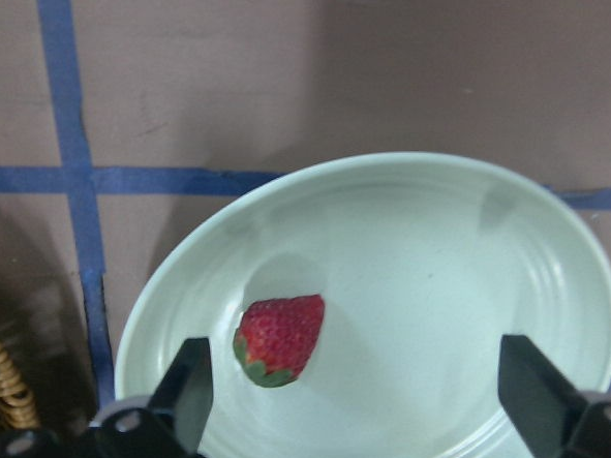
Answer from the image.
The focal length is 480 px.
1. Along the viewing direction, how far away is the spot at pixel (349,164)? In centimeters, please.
14.6
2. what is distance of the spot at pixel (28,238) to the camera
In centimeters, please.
17.7
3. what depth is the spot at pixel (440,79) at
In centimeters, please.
16.3
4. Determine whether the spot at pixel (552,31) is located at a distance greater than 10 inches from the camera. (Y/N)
N
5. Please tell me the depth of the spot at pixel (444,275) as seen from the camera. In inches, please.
7.5
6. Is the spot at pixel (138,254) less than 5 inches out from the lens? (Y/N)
N
